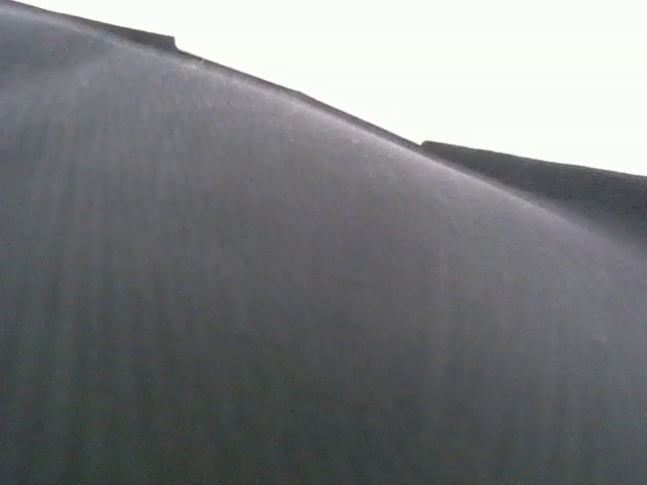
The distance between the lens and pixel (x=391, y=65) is 0.273 m.
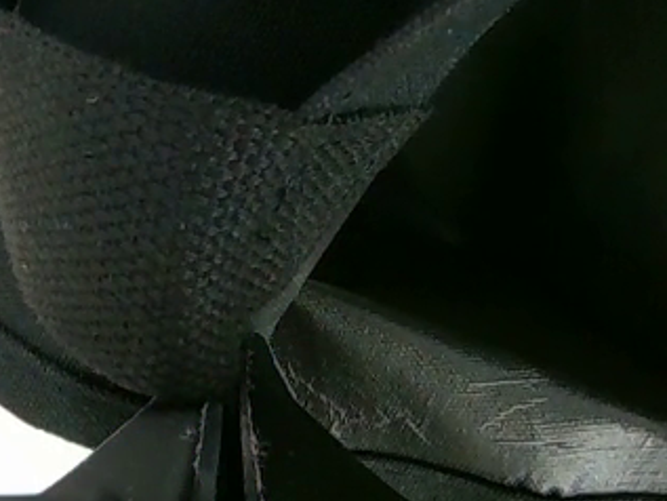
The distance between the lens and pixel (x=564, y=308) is 0.266 m.
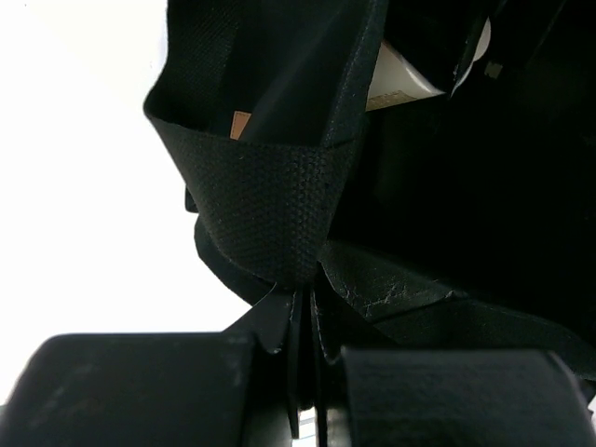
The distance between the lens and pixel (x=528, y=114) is 0.244 m.
